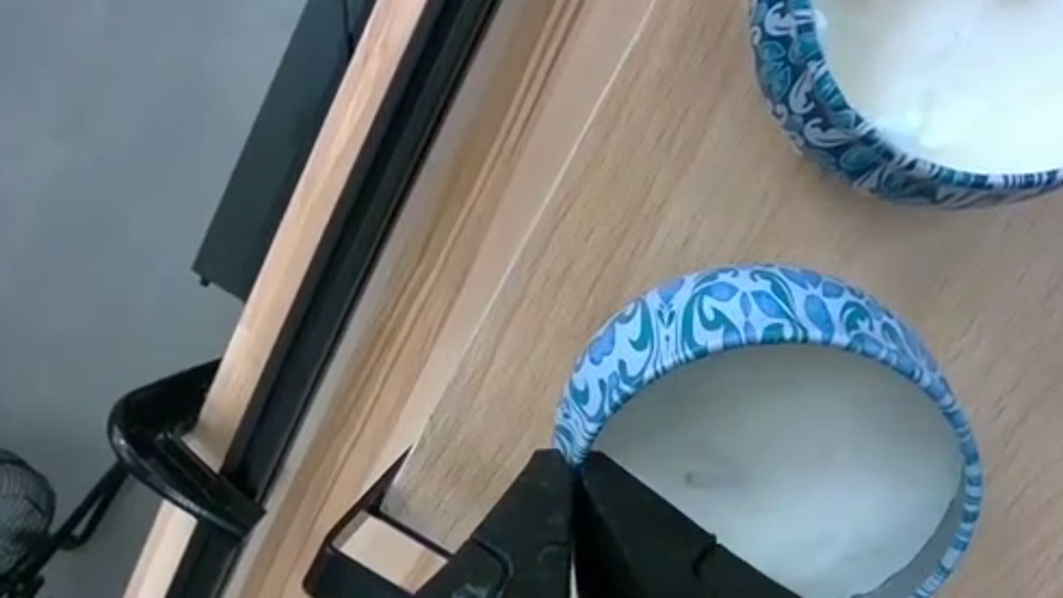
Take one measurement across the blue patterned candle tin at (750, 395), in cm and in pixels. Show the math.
Real size ≈ 6.2 cm
Edge pixels: (613, 317), (975, 525)
Size in the image = √((975 - 613)² + (525 - 317)²) = 418 px
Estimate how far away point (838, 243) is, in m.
0.127
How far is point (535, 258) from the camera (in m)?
0.138
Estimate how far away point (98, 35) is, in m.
1.182
